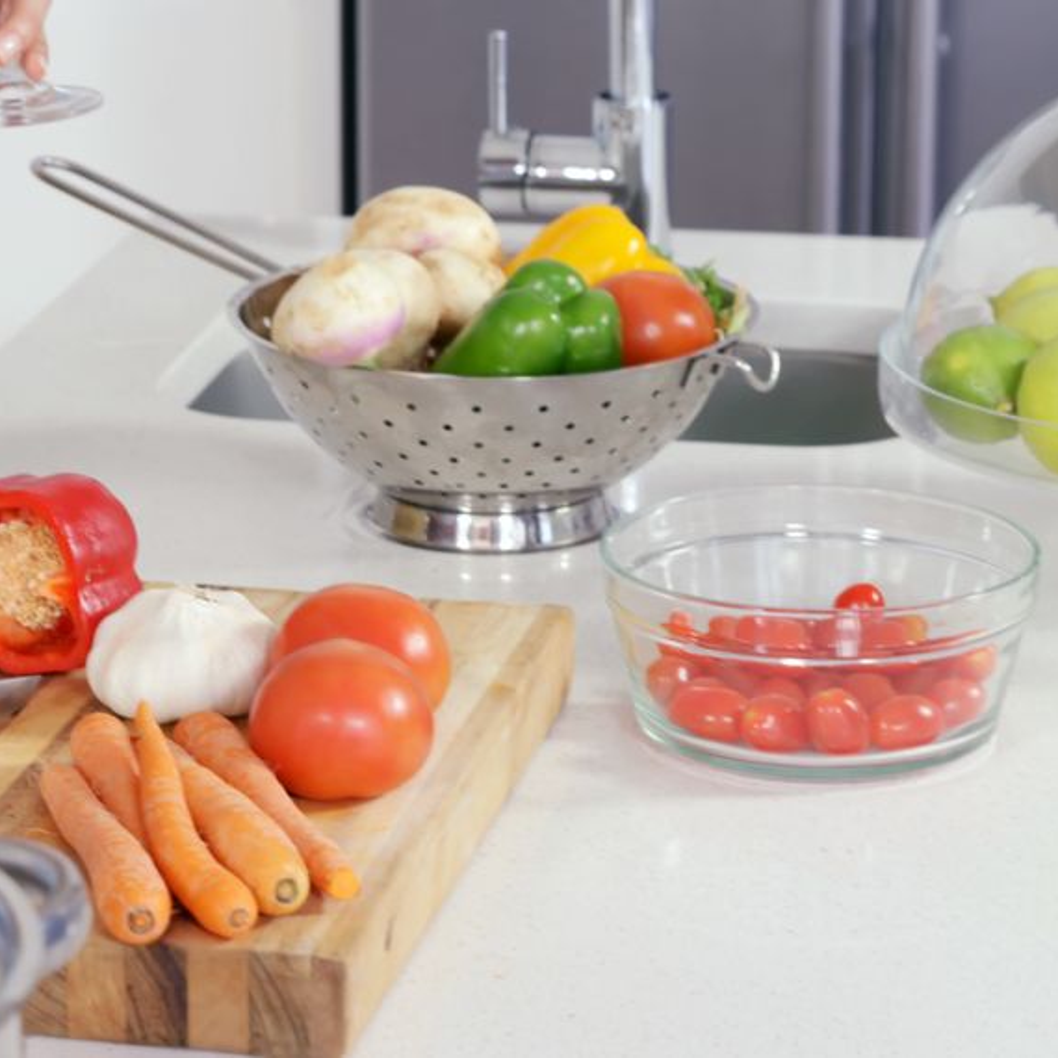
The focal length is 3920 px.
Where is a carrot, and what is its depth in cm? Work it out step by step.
Position in the image: (184, 839)
Endpoints: (136, 706), (229, 936)
Size in pixels = sqrt((229 - 136)^2 + (936 - 706)^2) = 248 px
True size: about 9.1 cm
Distance from the camera = focal length * true size / size in pixels = 3920 * 9.1 / 248 = 143.8 cm
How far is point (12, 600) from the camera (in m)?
1.710
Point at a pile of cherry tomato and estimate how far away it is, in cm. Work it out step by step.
Position in the image: (823, 687)
Endpoints: (646, 680), (982, 680)
Size in pixels = 982 - 646 = 336 px
True size: about 13.8 cm
Distance from the camera = focal length * true size / size in pixels = 3920 * 13.8 / 336 = 161.0 cm
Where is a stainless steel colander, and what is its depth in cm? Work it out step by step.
Position in the image: (459, 424)
Endpoints: (32, 166), (628, 472)
Size in pixels = sqrt((628 - 32)^2 + (472 - 166)^2) = 670 px
True size: about 31.6 cm
Distance from the camera = focal length * true size / size in pixels = 3920 * 31.6 / 670 = 184.9 cm
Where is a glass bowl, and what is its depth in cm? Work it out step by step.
Position in the image: (806, 646)
Endpoints: (619, 622), (1019, 630)
Size in pixels = sqrt((1019 - 619)^2 + (630 - 622)^2) = 400 px
True size: about 16.6 cm
Distance from the camera = focal length * true size / size in pixels = 3920 * 16.6 / 400 = 162.7 cm
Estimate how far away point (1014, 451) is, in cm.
175.9
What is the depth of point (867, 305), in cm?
236.3
